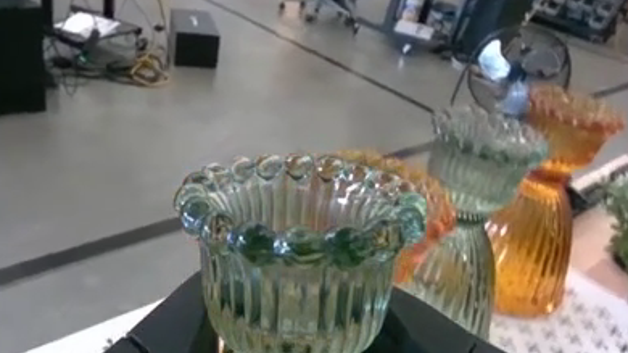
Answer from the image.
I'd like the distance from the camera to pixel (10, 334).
~1.25 meters
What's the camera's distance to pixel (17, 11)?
~2.01 meters
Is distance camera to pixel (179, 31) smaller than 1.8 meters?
no
